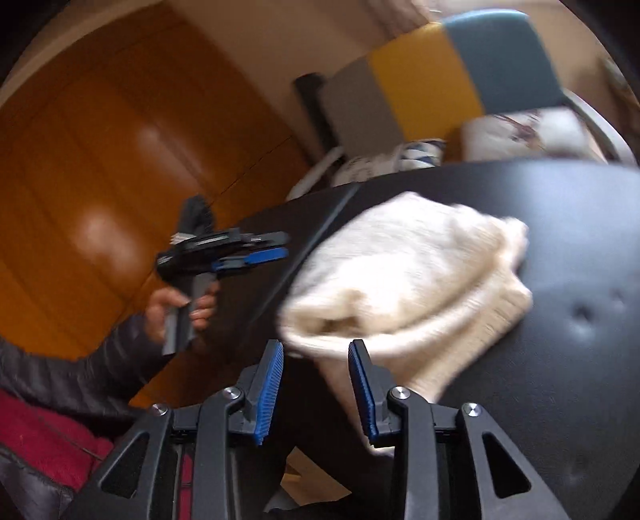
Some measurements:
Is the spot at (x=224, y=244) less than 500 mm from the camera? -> Yes.
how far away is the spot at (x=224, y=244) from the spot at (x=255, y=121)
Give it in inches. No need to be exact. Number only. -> 60
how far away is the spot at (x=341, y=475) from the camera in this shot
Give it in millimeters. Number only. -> 181
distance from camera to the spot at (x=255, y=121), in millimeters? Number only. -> 1391
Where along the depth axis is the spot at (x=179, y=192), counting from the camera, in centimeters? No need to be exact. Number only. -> 116
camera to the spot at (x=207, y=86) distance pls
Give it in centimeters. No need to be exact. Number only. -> 112
